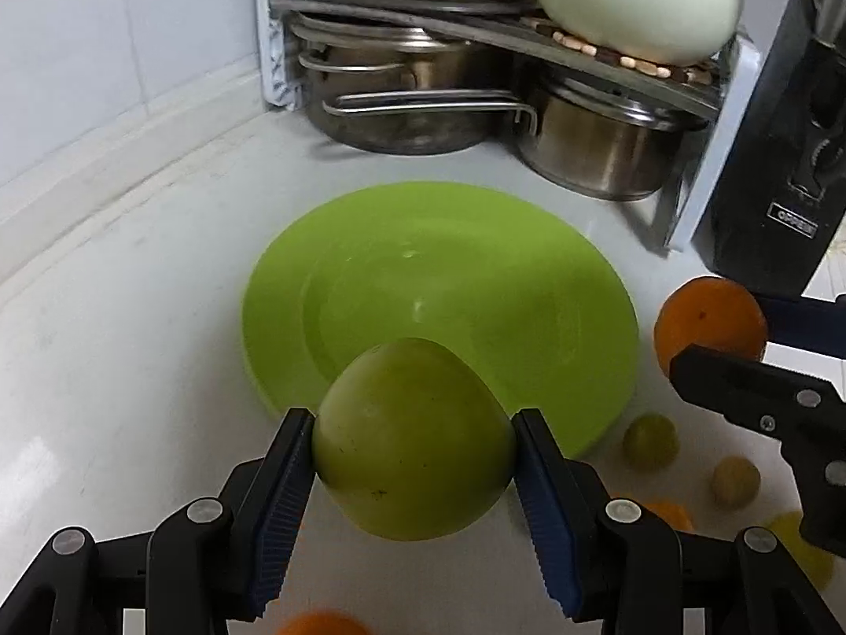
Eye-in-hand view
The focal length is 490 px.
Is the green apple at (411, 437) narrow enough to fit in a gripper that opens to 6 cm? Answer: Yes.
To get the green apple at (411, 437) over to the green plate at (477, 271), would it have to move closer to the camera or farther from the camera? Answer: Farther.
Image-space vertical direction needed to move the green plate at (477, 271) onto the green apple at (411, 437): up or down? Answer: Down.
